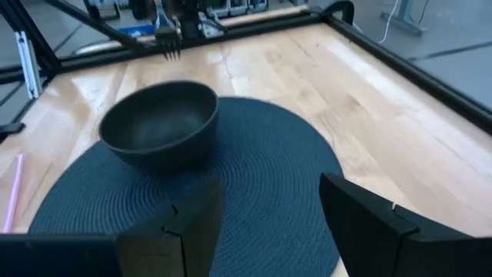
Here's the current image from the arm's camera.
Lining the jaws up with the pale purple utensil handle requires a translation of 32.9 cm to the left and 13.2 cm down.
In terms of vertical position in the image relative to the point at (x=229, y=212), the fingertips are further up.
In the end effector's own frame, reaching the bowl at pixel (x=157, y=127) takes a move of 14.6 cm to the left, 5.8 cm down and 26.0 cm forward.
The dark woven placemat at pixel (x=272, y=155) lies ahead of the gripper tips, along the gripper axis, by 21.0 cm.
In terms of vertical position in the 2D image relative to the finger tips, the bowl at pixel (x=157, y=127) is further up.
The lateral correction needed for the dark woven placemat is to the right.
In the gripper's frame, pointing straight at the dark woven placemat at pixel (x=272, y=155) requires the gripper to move down.
